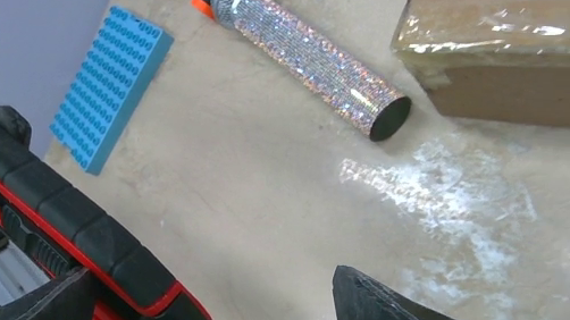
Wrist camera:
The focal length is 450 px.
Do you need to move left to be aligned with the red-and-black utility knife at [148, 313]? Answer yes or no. yes
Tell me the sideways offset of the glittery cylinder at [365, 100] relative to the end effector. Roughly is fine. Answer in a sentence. The horizontal offset in the image from the tool tip to the glittery cylinder is 103 mm to the right.
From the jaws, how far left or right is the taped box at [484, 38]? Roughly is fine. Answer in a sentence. The lateral move that lines the hand up with the taped box is 125 mm to the right.
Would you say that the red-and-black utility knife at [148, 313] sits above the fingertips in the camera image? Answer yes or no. No.
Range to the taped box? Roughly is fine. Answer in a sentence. The taped box appears at a camera distance of 206 mm.
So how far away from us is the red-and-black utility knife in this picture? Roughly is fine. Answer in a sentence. Judging by eye, the red-and-black utility knife is 140 mm from the camera.
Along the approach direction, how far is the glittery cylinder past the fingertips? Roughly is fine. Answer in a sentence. Ignoring sideways offset, the glittery cylinder is ahead of the fingertips along the gripper's pointing direction by 183 mm.
